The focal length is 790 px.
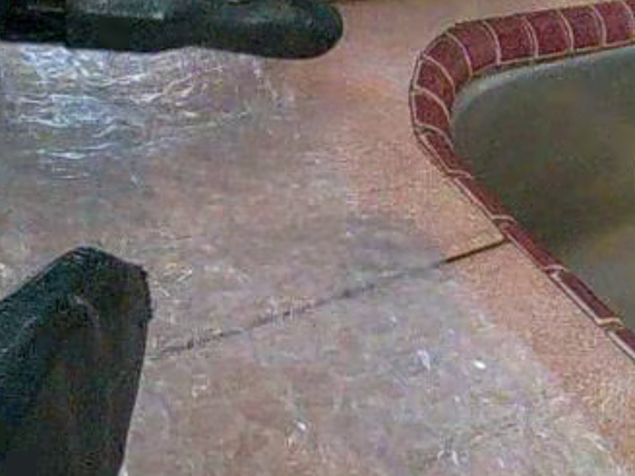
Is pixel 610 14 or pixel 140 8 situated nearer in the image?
pixel 140 8

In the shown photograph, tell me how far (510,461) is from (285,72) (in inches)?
5.59

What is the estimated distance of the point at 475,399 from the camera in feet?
0.506

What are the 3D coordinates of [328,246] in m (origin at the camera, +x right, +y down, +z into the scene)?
(0.003, 0.002, 0.183)

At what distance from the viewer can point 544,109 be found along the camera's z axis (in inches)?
12.37

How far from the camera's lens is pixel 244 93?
0.747 feet

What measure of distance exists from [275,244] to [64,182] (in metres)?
0.053

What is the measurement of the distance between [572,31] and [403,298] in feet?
0.604

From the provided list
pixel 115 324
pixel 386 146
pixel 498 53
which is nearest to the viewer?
pixel 115 324

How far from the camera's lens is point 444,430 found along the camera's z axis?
0.147 meters

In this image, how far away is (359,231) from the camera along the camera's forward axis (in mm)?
189

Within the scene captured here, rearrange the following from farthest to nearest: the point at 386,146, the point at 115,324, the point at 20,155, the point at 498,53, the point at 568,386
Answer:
the point at 498,53
the point at 386,146
the point at 20,155
the point at 568,386
the point at 115,324

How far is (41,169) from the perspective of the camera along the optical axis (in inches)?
7.46

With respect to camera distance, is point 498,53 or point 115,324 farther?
point 498,53

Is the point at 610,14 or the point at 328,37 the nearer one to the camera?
the point at 328,37

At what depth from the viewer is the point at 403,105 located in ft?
0.777

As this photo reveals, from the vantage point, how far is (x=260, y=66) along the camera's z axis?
241 mm

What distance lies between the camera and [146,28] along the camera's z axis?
6.88 inches

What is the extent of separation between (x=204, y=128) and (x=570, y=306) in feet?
0.348

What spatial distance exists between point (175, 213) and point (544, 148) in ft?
0.652

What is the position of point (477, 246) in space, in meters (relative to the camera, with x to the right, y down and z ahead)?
(0.040, 0.002, 0.192)

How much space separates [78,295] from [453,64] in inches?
8.26

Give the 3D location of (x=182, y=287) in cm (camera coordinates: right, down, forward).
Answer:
(-2.8, 1.0, 16.7)
